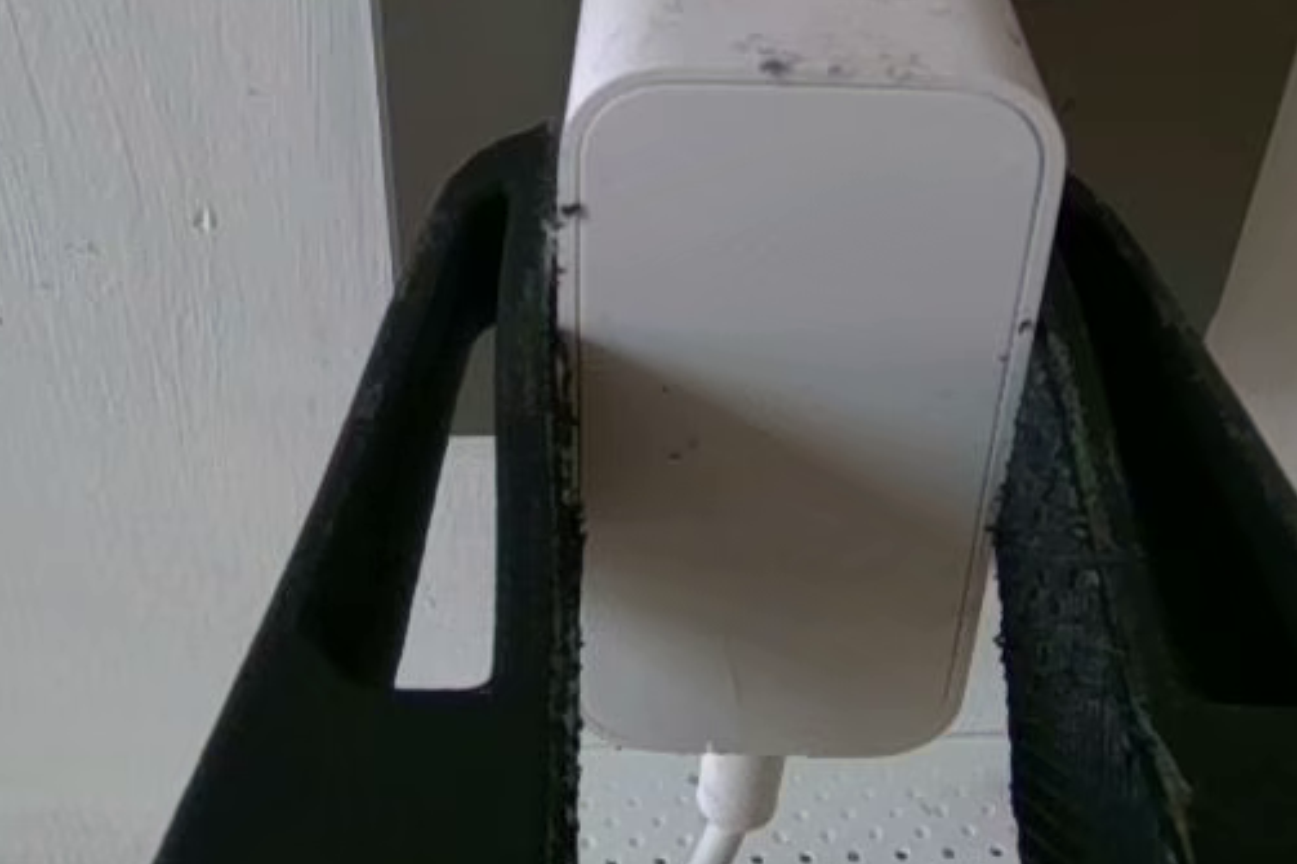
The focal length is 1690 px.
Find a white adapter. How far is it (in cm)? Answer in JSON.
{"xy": [810, 166], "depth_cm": 9.1}
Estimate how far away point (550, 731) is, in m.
0.078
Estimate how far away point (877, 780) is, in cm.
22.0
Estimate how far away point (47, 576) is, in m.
0.208
